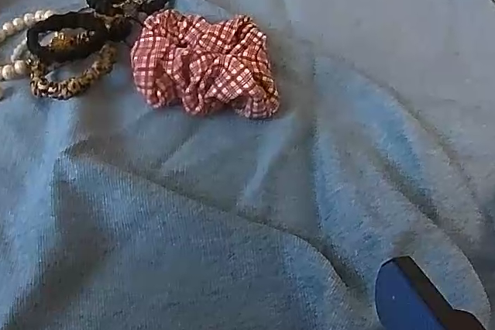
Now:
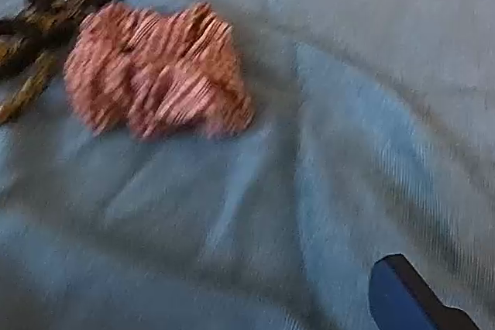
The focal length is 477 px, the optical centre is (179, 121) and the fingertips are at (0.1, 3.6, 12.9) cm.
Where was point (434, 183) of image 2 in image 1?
[421, 164]
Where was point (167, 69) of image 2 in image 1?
[217, 60]
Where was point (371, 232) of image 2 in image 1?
[371, 189]
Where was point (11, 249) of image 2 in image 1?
[83, 191]
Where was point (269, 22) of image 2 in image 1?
[293, 37]
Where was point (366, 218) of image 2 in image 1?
[367, 180]
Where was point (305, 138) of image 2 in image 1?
[320, 124]
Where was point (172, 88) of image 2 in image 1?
[220, 75]
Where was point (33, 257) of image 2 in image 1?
[103, 197]
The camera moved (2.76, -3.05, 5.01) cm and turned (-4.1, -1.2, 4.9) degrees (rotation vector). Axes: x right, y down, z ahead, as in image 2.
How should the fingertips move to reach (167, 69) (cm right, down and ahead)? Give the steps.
Same point in image 1: (217, 60)
Lens distortion: small
Without the rotation = (217, 60) rotated by (4.1, 1.2, -4.9) degrees = (221, 21)
Shift in x = 221 - 167 = 54 px
Pixels from centre = 221 - 179 = 42 px
Depth = (focal length * move right - pixels from centre * move ahead) / shift = (477 * 2.76 - 42 * 5.01) / 54 = (1316.52 - 210.42) / 54 = 1106.1 / 54 = 20.5 cm
Right of the camera = (x - centre x) * depth / focal length = (167 - 179) * 20.5 / 477 = -0.5 cm
Down from the camera = (y - centre y) * depth / focal length = (69 - 121) * 20.5 / 477 = -2.2 cm
From the fingertips = (right, down, depth) - fingertips = (-0.5, -2.2, 20.5) - (0.1, 3.6, 12.9) = (-0.6, -5.8, 7.6) cm
Would closing now pinch that exact spot? no
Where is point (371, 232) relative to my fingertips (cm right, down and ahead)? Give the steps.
Same point in image 1: (371, 189)
Lens distortion: large, but it has little effect on this depth
Without the rotation = (371, 189) rotated by (4.1, 1.2, -4.9) degrees = (385, 138)
Shift in y = 138 - 232 = -94 px
Pixels from centre = 138 - 121 = 17 px
Depth = (focal length * move down - pixels from centre * move ahead) / shift = (477 * (-3.05) - 17 * 5.01) / (-94) = (-1454.85 - 85.17) / (-94) = -1540.02 / (-94) = 16.4 cm
Right of the camera ~ 7.2 cm
Down from the camera ~ 4.1 cm
From the fingertips = (right, down, depth) - fingertips = (7.2, 4.1, 16.4) - (0.1, 3.6, 12.9) = (7.1, 0.5, 3.5) cm
Would closing now pinch that exact spot? no
